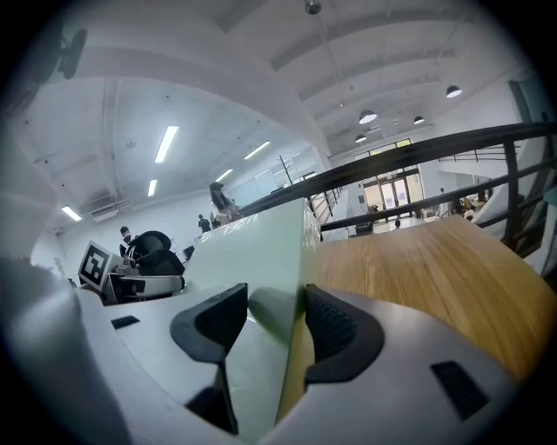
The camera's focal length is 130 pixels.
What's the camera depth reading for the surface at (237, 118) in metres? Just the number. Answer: 3.3
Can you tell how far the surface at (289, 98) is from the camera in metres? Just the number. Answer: 2.4
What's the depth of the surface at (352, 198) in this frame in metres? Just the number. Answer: 6.9
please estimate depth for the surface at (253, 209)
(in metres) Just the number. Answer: 0.8
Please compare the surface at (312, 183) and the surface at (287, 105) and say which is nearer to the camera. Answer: surface at (312, 183)
